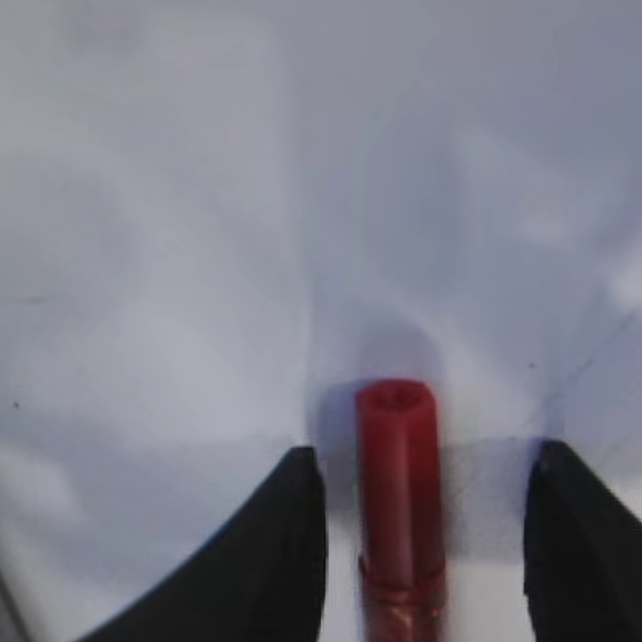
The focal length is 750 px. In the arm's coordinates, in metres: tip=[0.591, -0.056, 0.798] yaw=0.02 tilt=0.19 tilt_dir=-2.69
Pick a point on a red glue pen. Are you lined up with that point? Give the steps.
Red glue pen: at (402, 560)
Spot straight below the gripper: (420, 465)
Gap right in the picture ≈ 0.000 m
Gap up in the picture ≈ -0.008 m
Picture right, in the arm's axes = (cos(yaw), sin(yaw)) = (cos(0.02), sin(0.02)) = (1.000, 0.020)
Picture up, in the arm's axes = (-sin(yaw), cos(yaw)) = (-0.020, 1.000)
Move = gap right × picture right + gap up × picture up = 0.000 × (1.000, 0.020) + (-0.008) × (-0.020, 1.000) = (0.000, -0.008) m
Target = tip + move = (0.591, -0.056) + (0.000, -0.008) = (0.591, -0.064) m
Length of the move = √(0.000² + (-0.008)²) = 0.008 m
Lined up (within 0.02 m)? 0.008 < 0.02, so yes
